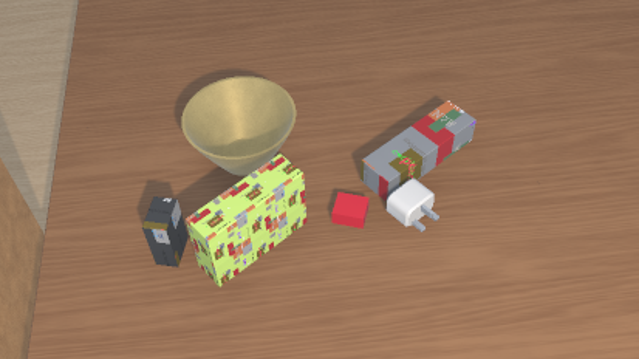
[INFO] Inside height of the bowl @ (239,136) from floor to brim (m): 0.070
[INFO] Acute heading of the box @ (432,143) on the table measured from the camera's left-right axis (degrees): 41
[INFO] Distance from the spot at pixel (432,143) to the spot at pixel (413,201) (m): 0.087
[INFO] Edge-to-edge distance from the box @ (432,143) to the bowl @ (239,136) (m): 0.088
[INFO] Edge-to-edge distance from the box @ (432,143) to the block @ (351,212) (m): 0.020
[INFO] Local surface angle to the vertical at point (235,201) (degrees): 90
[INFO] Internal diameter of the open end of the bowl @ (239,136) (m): 0.128
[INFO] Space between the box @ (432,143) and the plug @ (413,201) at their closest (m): 0.008
